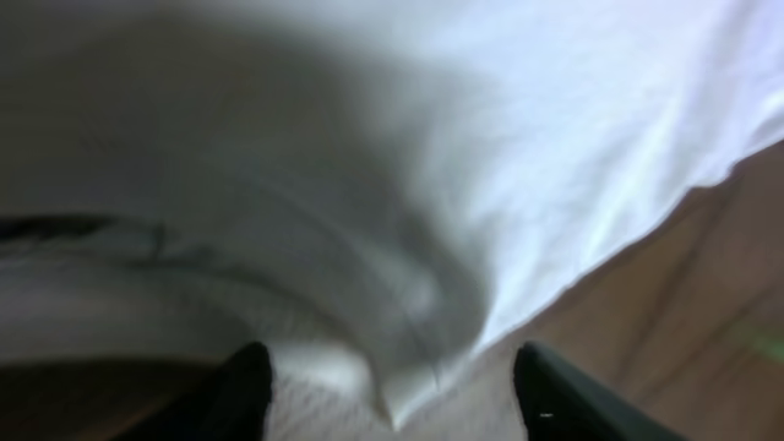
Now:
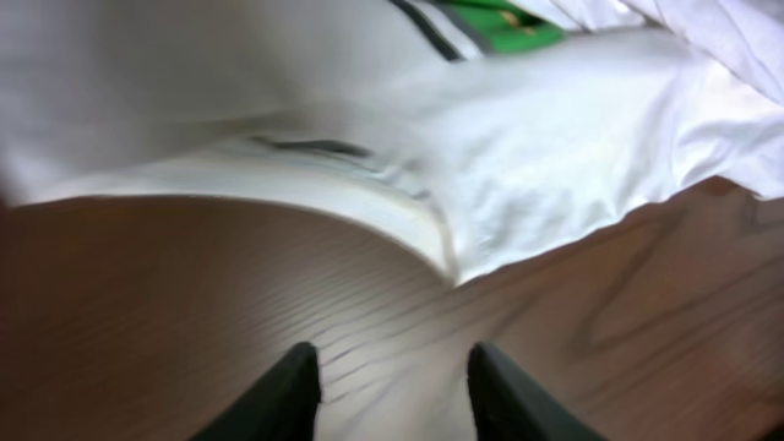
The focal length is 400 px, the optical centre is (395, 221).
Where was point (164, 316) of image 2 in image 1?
out of view
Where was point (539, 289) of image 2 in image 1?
hidden
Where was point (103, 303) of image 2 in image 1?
out of view
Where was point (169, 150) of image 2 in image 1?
out of view
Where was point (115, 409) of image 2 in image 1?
out of view
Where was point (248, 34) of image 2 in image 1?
out of view
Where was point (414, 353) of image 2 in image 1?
out of view
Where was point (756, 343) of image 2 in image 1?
out of view
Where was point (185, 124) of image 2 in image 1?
out of view
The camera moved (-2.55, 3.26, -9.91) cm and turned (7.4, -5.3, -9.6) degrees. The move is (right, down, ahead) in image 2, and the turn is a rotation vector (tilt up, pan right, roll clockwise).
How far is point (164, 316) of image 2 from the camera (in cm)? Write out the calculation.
In image 1: out of view, so can't triangulate
Estimated depth ≈ 17.5 cm
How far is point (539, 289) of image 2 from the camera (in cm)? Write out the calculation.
In image 1: hidden, so can't triangulate
Estimated depth ≈ 22.0 cm
